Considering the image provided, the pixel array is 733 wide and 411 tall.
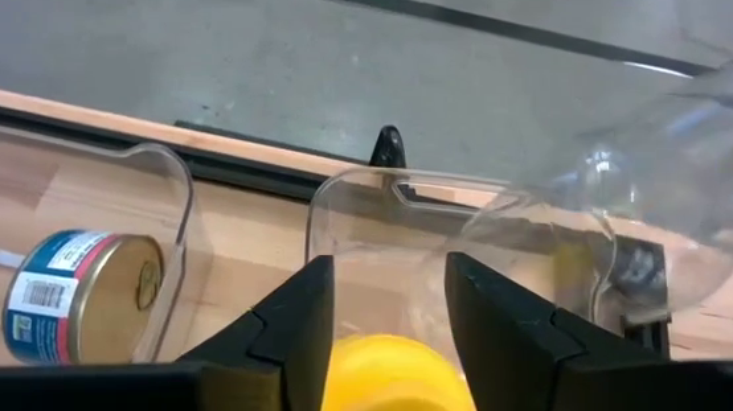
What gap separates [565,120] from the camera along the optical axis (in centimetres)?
148.1

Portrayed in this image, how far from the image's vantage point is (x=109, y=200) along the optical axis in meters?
0.319

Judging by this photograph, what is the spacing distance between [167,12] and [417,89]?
34.93 inches

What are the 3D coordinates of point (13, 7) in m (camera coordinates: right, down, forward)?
(-1.158, -0.652, 1.372)

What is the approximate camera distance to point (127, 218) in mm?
316

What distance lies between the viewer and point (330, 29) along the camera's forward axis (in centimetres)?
149.1

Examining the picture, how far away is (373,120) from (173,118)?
0.613 metres

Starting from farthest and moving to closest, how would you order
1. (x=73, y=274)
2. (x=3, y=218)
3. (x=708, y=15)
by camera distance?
(x=708, y=15)
(x=3, y=218)
(x=73, y=274)

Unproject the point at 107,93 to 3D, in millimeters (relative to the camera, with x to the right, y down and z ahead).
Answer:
(-794, -345, 1294)

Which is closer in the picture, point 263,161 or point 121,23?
point 263,161

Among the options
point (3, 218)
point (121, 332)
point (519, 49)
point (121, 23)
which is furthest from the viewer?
point (519, 49)

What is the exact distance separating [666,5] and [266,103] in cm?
167.7

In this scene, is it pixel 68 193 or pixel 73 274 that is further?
pixel 68 193

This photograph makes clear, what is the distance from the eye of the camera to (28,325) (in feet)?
0.688

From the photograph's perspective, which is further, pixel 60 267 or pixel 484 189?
pixel 484 189

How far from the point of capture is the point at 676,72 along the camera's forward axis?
1.641 m

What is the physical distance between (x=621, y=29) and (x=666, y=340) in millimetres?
1764

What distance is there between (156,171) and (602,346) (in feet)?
1.103

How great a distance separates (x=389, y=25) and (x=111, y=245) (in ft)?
4.836

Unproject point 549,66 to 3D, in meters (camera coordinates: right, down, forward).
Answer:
(0.663, -0.504, 1.564)

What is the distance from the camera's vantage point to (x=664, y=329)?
12.39 inches

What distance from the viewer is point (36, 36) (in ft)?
4.393

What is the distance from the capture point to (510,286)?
0.284ft
